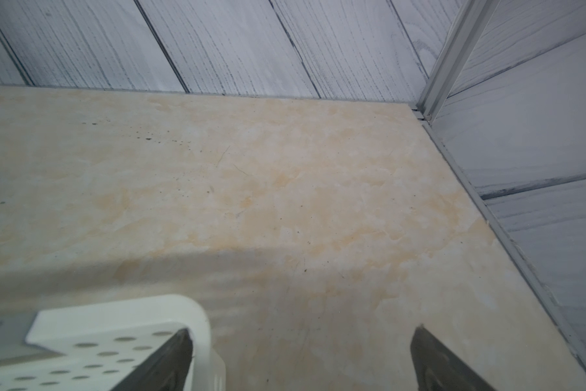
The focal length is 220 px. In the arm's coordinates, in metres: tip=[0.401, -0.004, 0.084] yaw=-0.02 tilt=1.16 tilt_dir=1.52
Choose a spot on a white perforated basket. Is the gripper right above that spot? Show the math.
White perforated basket: at (129, 315)
Where the gripper would land: (296, 358)
Error right in the picture ≈ -0.065 m
Error up in the picture ≈ 0.000 m
Picture right, in the arm's axes = (cos(yaw), sin(yaw)) = (cos(-0.02), sin(-0.02)) = (1.000, -0.020)
Picture up, in the arm's axes = (-sin(yaw), cos(yaw)) = (0.020, 1.000)
Move = error right × picture right + error up × picture up = -0.065 × (1.000, -0.020) + 0.000 × (0.020, 1.000) = (-0.065, 0.001) m
Target = tip + move = (0.401, -0.004) + (-0.065, 0.001) = (0.336, -0.003) m
Distance to move = √((-0.065)² + 0.001²) = 0.065 m
Lined up (within 0.02 m)? 0.065 ≥ 0.02, so no
